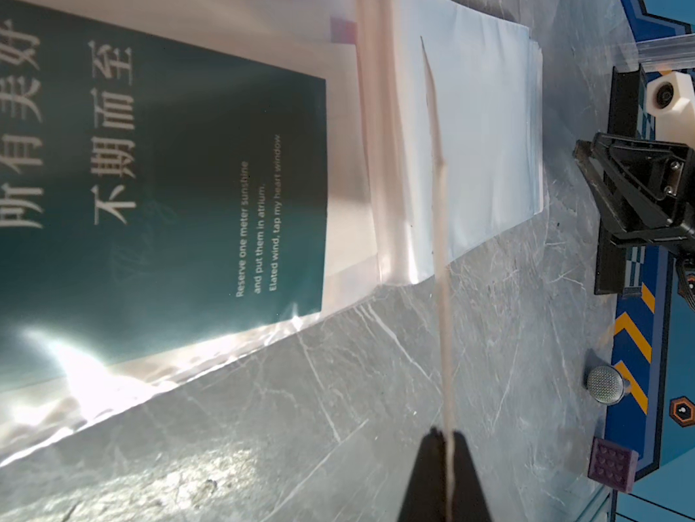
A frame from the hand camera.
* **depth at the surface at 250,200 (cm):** 17
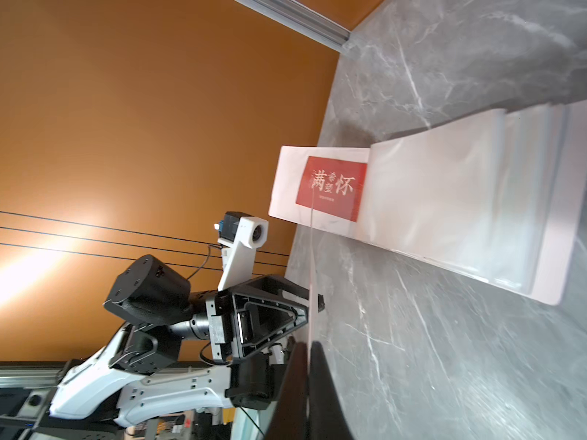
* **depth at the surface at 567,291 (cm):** 17
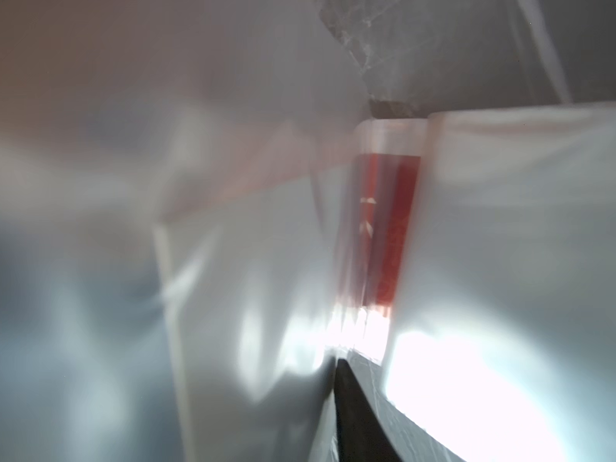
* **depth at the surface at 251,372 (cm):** 11
